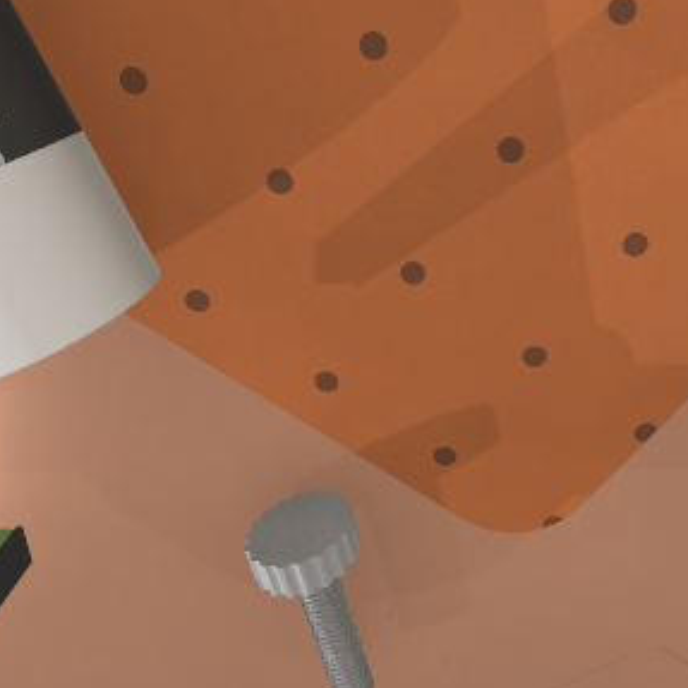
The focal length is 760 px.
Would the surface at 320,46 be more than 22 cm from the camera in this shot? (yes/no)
no
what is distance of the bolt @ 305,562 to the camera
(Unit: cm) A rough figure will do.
13 cm
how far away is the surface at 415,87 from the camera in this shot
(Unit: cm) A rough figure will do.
11 cm
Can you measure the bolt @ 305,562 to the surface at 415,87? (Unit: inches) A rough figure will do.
3 in
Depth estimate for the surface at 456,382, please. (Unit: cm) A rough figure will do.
13 cm
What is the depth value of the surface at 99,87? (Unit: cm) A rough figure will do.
12 cm
